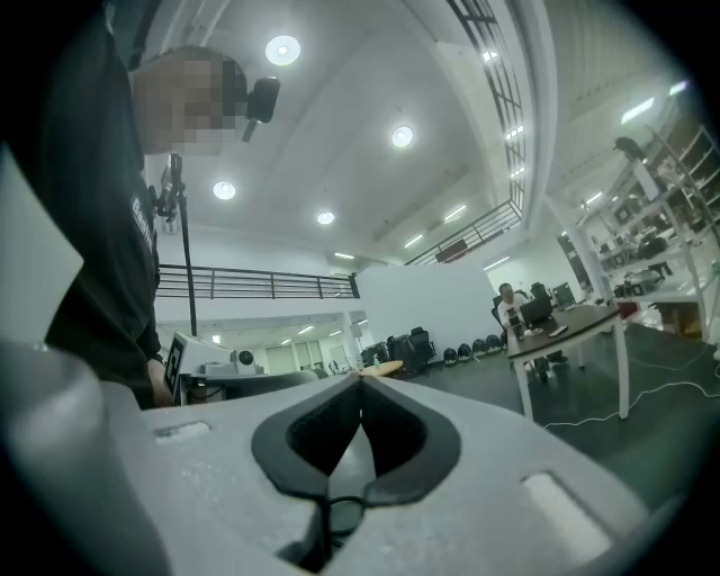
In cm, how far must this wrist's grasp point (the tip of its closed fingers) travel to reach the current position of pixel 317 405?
4.1

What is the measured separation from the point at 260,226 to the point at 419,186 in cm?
481.8

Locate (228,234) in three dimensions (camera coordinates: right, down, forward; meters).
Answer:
(-3.571, -1.463, 3.737)

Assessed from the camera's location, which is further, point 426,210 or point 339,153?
point 426,210

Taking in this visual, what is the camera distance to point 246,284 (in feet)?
11.34

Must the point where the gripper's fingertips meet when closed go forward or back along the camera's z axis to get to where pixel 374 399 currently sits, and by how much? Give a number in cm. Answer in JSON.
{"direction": "back", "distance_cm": 1.9}

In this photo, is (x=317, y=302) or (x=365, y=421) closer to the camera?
(x=365, y=421)

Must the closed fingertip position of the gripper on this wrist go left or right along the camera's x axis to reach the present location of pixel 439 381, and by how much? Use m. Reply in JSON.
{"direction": "right", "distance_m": 1.406}

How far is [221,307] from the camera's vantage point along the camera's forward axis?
2850mm

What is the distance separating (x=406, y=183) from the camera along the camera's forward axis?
4.45 meters

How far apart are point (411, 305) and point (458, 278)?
136.6cm

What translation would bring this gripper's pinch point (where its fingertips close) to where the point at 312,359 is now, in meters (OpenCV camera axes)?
(-1.565, 2.145, 4.857)

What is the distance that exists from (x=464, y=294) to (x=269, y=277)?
15.560 ft

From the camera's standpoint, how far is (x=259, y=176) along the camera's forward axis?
9.980 ft

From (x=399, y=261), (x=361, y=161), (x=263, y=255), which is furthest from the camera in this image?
(x=399, y=261)

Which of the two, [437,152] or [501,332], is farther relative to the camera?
[437,152]

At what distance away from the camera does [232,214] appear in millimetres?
3493

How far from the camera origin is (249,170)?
9.314 ft

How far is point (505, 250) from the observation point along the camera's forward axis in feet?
12.98

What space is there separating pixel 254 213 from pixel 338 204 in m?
2.26

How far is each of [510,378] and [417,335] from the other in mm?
2292

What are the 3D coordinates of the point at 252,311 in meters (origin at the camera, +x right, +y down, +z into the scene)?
(-2.356, 0.469, 3.252)

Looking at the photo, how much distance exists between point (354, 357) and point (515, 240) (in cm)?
561.5

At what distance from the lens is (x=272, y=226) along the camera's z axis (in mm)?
4332

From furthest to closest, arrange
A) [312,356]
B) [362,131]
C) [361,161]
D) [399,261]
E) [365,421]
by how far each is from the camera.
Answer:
[399,261] > [312,356] > [361,161] > [362,131] > [365,421]

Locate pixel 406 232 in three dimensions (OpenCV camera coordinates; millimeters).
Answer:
(1676, -2161, 6143)

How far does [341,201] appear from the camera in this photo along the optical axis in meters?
4.44
